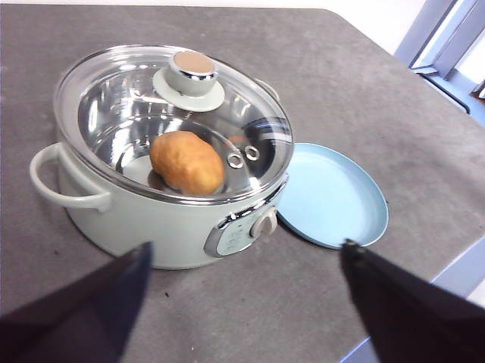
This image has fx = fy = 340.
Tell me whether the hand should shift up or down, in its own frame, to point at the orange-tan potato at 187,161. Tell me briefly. It's down in the gripper's frame.
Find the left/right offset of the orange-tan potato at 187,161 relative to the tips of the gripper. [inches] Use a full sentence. The lateral shift required before the jaws line up with the orange-tan potato at 187,161 is 2.5 inches left.
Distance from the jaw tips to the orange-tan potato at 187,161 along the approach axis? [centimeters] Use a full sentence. Counting only the direction the gripper points, the orange-tan potato at 187,161 is ahead of the jaw tips by 23.4 centimeters.
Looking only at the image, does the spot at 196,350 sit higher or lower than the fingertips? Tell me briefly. In the image, the spot at 196,350 appears lower than the fingertips.
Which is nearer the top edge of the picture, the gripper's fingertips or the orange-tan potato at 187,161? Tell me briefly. The orange-tan potato at 187,161 is nearer the top of the picture than the gripper's fingertips.
